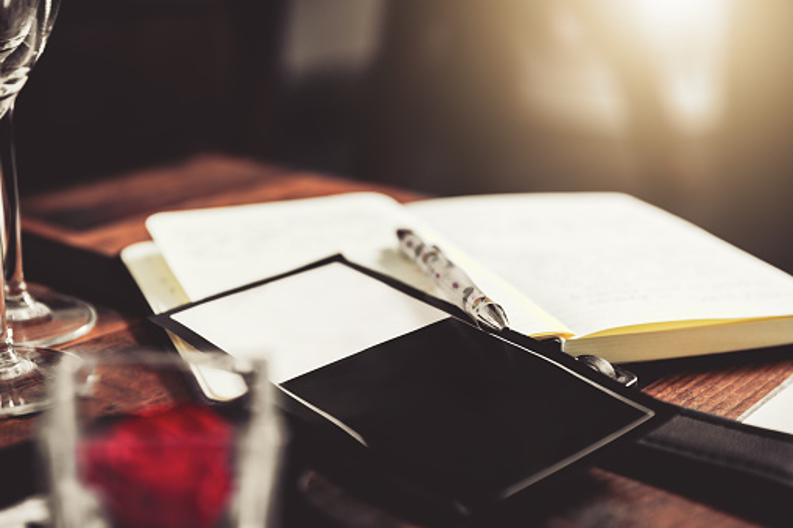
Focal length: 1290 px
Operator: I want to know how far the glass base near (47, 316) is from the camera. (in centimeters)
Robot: Around 60.9 centimeters.
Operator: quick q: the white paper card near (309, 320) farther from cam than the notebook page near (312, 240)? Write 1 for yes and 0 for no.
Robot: 0
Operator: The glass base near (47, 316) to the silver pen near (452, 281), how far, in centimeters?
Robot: Just about 19.2 centimeters.
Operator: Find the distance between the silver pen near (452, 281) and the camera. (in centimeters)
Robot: I'd estimate 59.0 centimeters.
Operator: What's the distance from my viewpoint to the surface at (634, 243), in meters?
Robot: Close to 0.681 meters.
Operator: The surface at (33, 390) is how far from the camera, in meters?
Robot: I'd say 0.522 meters.
